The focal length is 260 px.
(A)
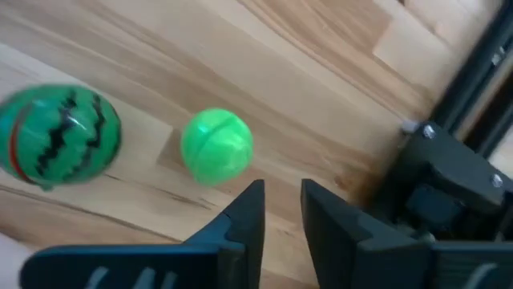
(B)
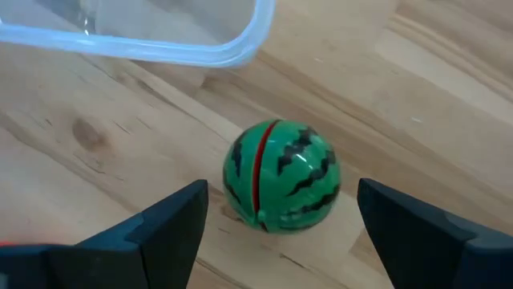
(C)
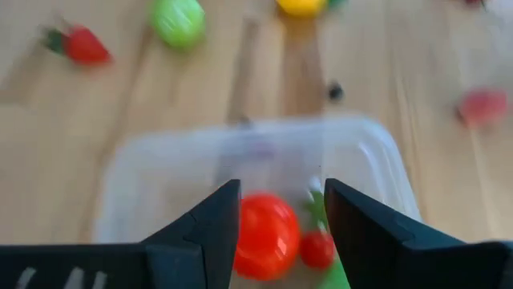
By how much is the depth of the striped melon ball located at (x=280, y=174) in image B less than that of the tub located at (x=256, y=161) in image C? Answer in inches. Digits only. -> 4.0
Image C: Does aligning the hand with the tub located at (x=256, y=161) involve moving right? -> No
